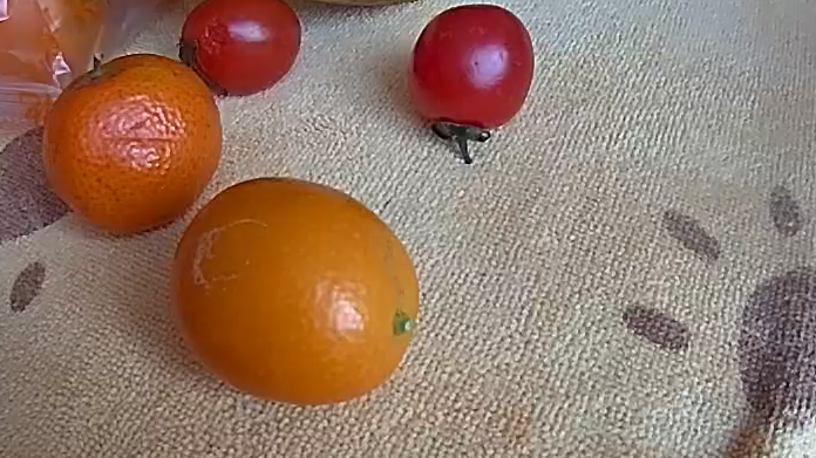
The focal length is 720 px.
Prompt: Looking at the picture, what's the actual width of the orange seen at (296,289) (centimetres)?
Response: 3.9 cm

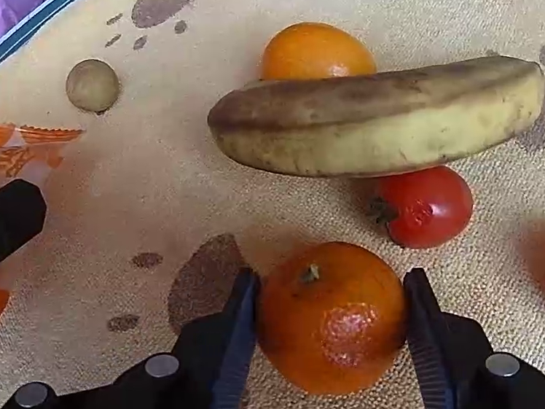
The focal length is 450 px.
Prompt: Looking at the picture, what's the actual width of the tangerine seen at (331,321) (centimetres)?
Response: 3.5 cm

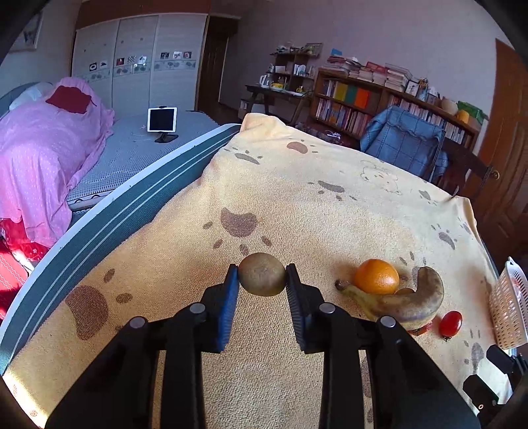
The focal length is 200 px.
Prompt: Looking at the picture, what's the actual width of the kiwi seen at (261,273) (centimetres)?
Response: 2.7 cm

